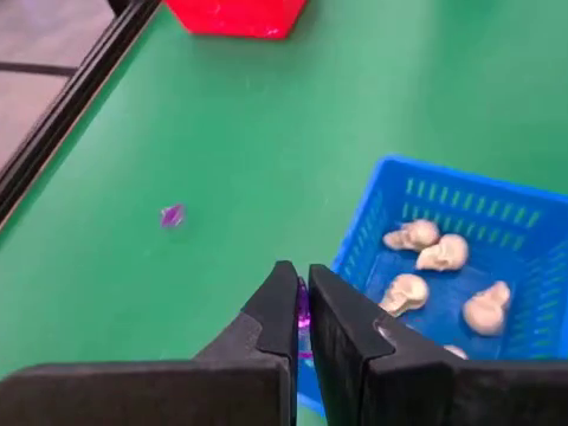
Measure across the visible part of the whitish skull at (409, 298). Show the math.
Physical size ≈ 2.2 cm
Edge pixels: (390, 286), (421, 306)
Size in pixels = √((421 - 390)² + (306 - 286)²) = 37 px
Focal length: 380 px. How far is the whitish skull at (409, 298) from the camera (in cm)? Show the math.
Distance from the camera = focal length × physical size / size in pixels = 380 × 2.2 / 37 = 22.6 cm
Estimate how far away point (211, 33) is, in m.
0.445
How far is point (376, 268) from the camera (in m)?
0.269
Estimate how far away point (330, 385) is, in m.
0.078
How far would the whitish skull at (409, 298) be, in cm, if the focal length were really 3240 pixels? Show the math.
Distance from the camera = focal length × physical size / size in pixels = 3240 × 2.2 / 37 = 192.6 cm
